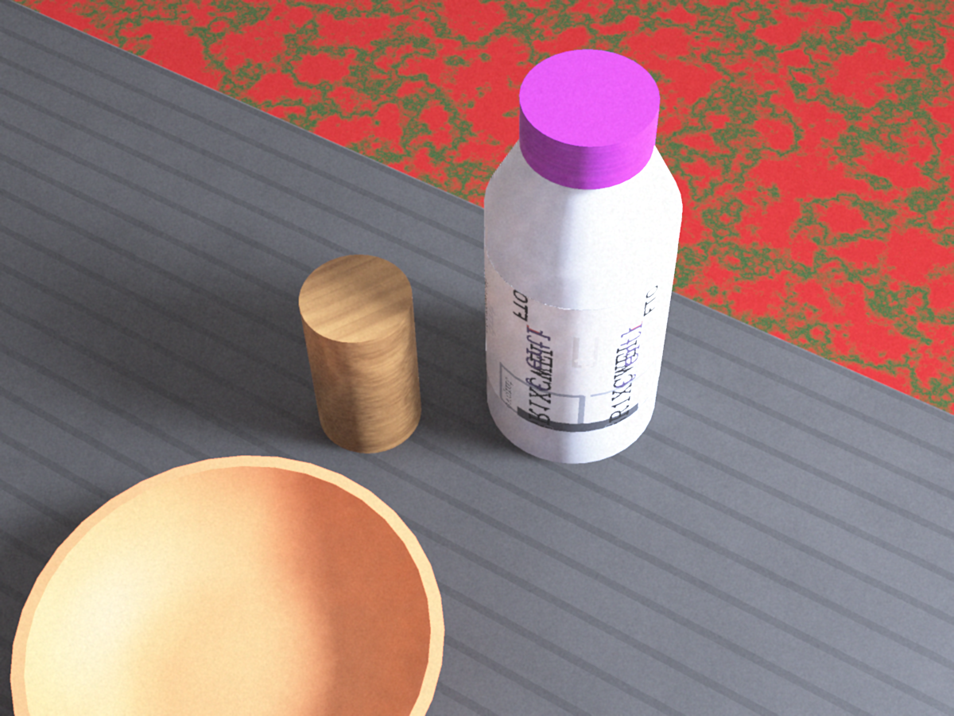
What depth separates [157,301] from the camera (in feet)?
1.38

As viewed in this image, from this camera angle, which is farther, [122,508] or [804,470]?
[804,470]

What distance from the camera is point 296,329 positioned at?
1.355ft

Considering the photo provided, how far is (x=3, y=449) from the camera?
1.280ft

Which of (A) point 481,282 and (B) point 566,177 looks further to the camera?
(A) point 481,282

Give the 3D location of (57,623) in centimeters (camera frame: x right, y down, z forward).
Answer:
(-9.8, 6.2, 33.9)

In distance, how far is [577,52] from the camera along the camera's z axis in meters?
0.32

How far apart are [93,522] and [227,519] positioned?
0.03 m

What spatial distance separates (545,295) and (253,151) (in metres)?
0.16

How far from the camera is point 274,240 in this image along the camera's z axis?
43.3 cm

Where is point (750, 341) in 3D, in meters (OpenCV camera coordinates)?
(0.077, -0.005, 0.408)

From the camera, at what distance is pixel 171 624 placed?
354 mm

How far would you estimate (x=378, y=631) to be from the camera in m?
0.35

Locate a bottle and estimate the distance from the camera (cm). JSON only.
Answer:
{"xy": [579, 260], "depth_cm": 32.2}

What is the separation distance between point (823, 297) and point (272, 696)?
1.24 m

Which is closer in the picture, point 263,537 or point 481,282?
point 263,537

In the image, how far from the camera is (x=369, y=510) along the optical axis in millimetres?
348

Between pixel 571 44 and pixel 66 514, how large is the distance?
56.97 inches
